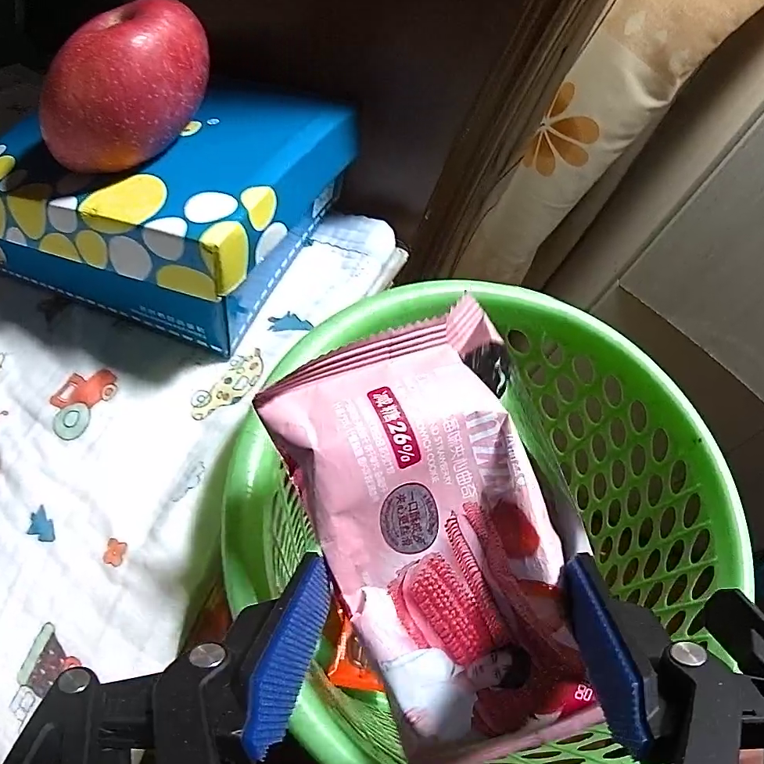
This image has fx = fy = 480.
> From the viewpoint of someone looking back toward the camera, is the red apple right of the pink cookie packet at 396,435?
yes
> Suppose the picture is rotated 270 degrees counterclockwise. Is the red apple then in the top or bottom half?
top
